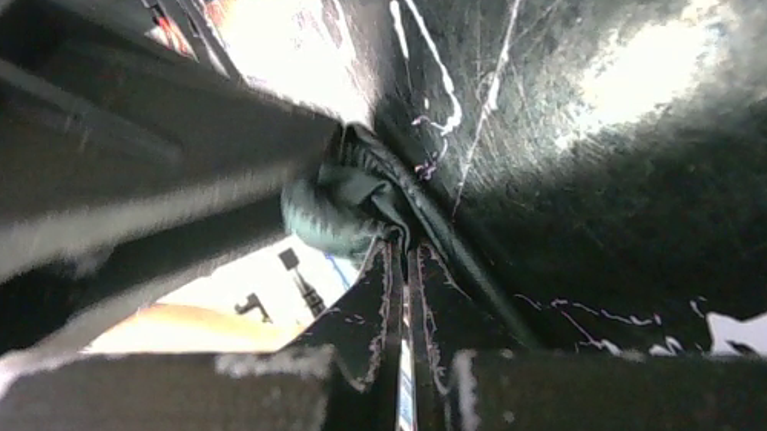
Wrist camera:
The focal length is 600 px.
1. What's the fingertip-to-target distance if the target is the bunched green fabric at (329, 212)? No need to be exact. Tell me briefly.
From the end effector fingertips to the bunched green fabric at (329, 212) it is 2 cm.
